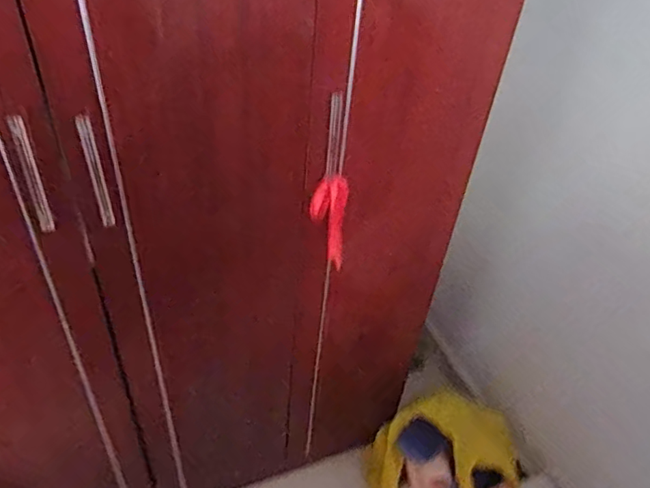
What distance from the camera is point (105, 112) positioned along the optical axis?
25.15 inches

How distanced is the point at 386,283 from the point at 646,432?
75.0cm

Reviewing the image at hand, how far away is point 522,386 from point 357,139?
3.312 ft

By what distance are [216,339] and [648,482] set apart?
1.03m

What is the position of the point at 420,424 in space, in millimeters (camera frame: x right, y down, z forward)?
(245, 459, 1349)

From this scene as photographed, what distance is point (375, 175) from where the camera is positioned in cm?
93.7

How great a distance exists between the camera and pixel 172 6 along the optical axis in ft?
2.02

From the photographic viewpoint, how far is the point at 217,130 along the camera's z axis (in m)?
0.74

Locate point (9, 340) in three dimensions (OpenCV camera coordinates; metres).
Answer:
(-0.494, 0.151, 0.819)

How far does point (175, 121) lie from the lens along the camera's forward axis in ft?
2.36

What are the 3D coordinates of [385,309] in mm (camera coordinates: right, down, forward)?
(133, 144, 1156)

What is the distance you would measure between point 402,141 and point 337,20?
11.27 inches

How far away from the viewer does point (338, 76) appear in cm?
70.7

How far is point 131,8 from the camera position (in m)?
0.59

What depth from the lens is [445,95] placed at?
2.784 feet

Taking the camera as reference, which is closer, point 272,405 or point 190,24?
point 190,24

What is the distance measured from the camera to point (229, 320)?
97.5 centimetres

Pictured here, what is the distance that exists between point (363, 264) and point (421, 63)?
16.78 inches

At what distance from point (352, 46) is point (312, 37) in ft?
0.18

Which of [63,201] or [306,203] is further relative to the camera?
[306,203]

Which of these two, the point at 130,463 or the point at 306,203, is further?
the point at 130,463

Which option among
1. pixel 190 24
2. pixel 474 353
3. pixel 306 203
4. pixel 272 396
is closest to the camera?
pixel 190 24

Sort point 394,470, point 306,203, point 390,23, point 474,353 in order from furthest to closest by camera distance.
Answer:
point 474,353
point 394,470
point 306,203
point 390,23
